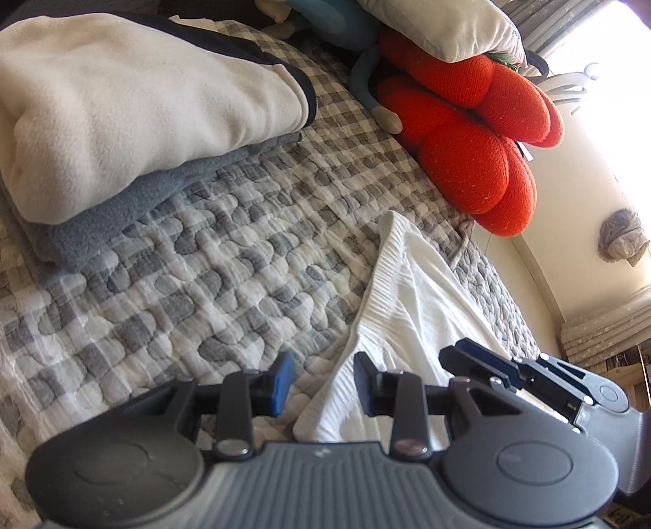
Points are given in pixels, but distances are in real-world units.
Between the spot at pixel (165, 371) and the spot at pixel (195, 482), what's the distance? 11.2 centimetres
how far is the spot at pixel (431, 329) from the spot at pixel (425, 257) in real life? 7.7 centimetres
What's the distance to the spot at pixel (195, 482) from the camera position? 4.6 centimetres
